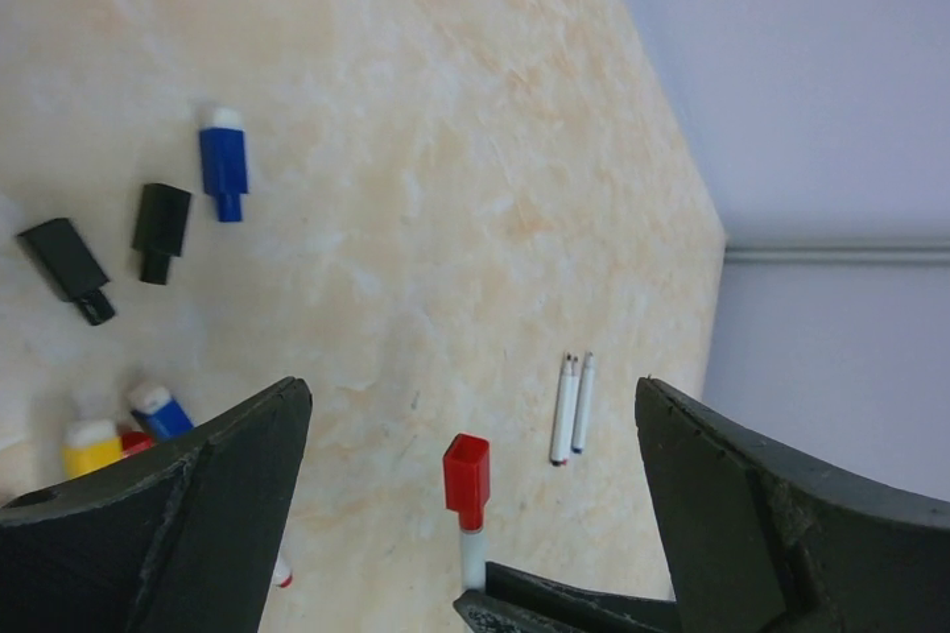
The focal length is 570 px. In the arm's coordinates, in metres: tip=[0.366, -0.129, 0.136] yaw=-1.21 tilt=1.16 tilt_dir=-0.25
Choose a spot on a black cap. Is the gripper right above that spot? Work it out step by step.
Black cap: at (162, 207)
Spot straight below the gripper: (221, 361)
Offset right in the image ≈ -0.028 m
Offset up in the image ≈ 0.056 m
Image right, in the arm's axes = (cos(yaw), sin(yaw)) = (cos(-1.21), sin(-1.21)) = (0.353, -0.936)
Image up, in the arm's axes = (-sin(yaw), cos(yaw)) = (0.936, 0.353)
Move = offset right * image right + offset up * image up = -0.028 * (0.353, -0.936) + 0.056 * (0.936, 0.353) = (0.043, 0.046) m
Goal = tip + move = (0.366, -0.129) + (0.043, 0.046) = (0.409, -0.083) m
Distance to move = sqrt(0.043^2 + 0.046^2) = 0.063 m
Lined up (within 0.02 m)? 0.063 >= 0.02, so no
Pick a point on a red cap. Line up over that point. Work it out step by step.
Red cap: at (466, 460)
Spot straight below the gripper: (221, 361)
Offset right in the image ≈ 0.024 m
Offset up in the image ≈ -0.026 m
Image right, in the arm's axes = (cos(yaw), sin(yaw)) = (cos(-1.21), sin(-1.21)) = (0.353, -0.936)
Image up, in the arm's axes = (-sin(yaw), cos(yaw)) = (0.936, 0.353)
Move = offset right * image right + offset up * image up = 0.024 * (0.353, -0.936) + (-0.026) * (0.936, 0.353) = (-0.016, -0.032) m
Goal = tip + move = (0.366, -0.129) + (-0.016, -0.032) = (0.350, -0.161) m
Distance to move = sqrt((-0.016)^2 + (-0.032)^2) = 0.036 m
Already lined up (within 0.02 m)? 0.036 >= 0.02, so no
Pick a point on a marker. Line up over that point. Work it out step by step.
Marker: at (221, 131)
Spot straight below the gripper: (221, 361)
Offset right in the image ≈ -0.010 m
Offset up in the image ≈ 0.085 m
Image right, in the arm's axes = (cos(yaw), sin(yaw)) = (cos(-1.21), sin(-1.21)) = (0.353, -0.936)
Image up, in the arm's axes = (-sin(yaw), cos(yaw)) = (0.936, 0.353)
Move = offset right * image right + offset up * image up = -0.010 * (0.353, -0.936) + 0.085 * (0.936, 0.353) = (0.076, 0.039) m
Goal = tip + move = (0.366, -0.129) + (0.076, 0.039) = (0.442, -0.090) m
Distance to move = sqrt(0.076^2 + 0.039^2) = 0.085 m
Already lined up (within 0.02 m)? 0.085 >= 0.02, so no
